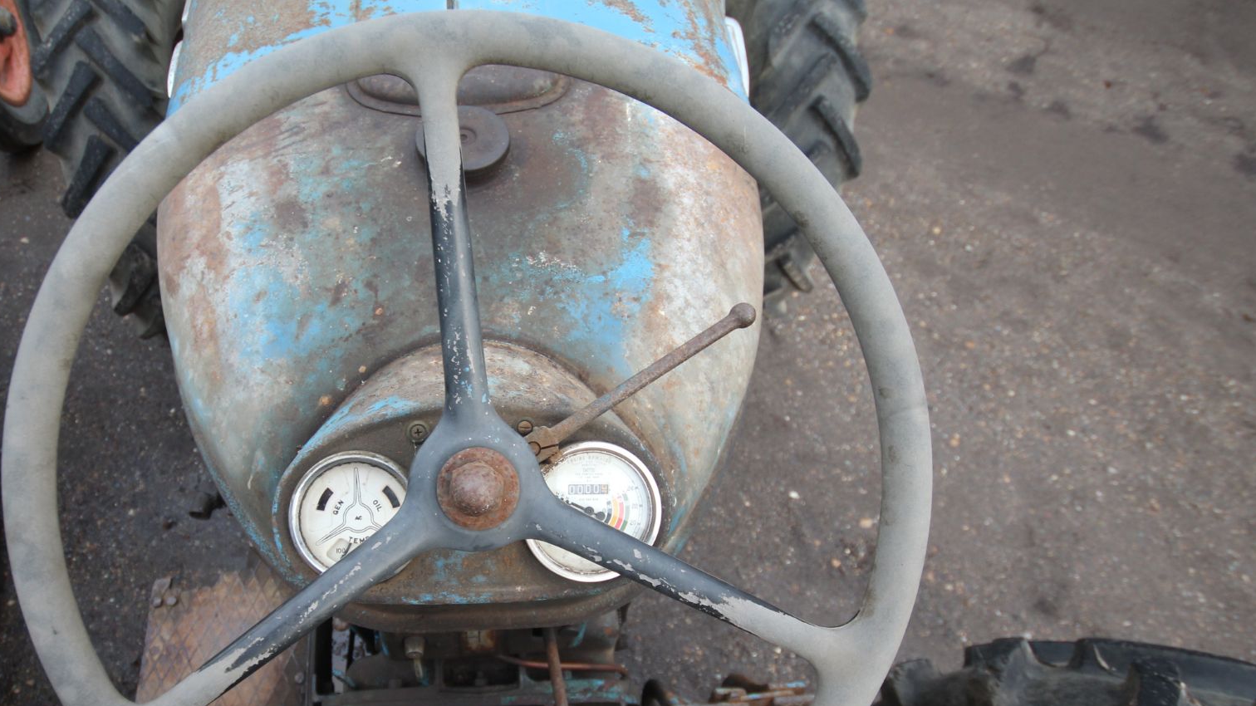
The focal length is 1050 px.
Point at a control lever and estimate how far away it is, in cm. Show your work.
Pixel: (637, 383)
Edges: (532, 451), (752, 307)
Span in the image = √((752 - 532)² + (451 - 307)²) = 263 px
Actual span ≈ 14.0 cm
Depth = focal length × actual span / span in the image = 1050 × 14.0 / 263 = 55.9 cm
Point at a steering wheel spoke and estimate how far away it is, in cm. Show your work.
Pixel: (450, 248)
Edges: (438, 70), (466, 414)
Span in the image = √((466 - 438)² + (414 - 70)²) = 345 px
Actual span ≈ 17.9 cm
Depth = focal length × actual span / span in the image = 1050 × 17.9 / 345 = 54.5 cm
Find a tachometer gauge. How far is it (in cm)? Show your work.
Pixel: (601, 501)
Edges: (566, 577), (622, 449)
Span in the image = √((622 - 566)² + (577 - 449)²) = 140 px
Actual span ≈ 8.1 cm
Depth = focal length × actual span / span in the image = 1050 × 8.1 / 140 = 60.8 cm
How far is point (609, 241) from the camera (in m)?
0.73
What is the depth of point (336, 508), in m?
0.61
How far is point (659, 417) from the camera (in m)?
0.70
